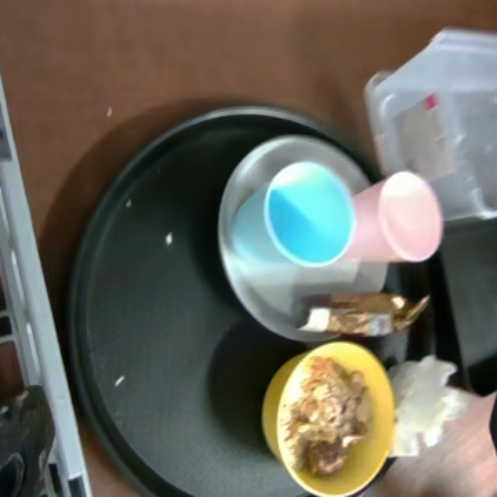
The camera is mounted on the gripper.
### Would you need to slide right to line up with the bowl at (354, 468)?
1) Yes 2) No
1) Yes

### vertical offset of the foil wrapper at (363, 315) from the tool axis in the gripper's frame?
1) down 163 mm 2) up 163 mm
1) down 163 mm

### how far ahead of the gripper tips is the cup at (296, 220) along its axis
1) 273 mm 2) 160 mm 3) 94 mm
1) 273 mm

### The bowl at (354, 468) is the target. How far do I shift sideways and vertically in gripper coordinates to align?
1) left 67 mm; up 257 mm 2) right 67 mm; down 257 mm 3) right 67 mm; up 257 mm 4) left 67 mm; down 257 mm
2) right 67 mm; down 257 mm

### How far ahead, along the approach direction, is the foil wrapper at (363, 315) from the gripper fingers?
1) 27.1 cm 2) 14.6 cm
1) 27.1 cm

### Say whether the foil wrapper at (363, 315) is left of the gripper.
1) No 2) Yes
1) No

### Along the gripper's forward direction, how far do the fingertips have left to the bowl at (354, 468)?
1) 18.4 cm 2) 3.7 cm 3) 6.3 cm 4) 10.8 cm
1) 18.4 cm

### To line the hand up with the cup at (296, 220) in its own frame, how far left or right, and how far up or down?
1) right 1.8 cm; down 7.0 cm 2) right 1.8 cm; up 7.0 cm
1) right 1.8 cm; down 7.0 cm

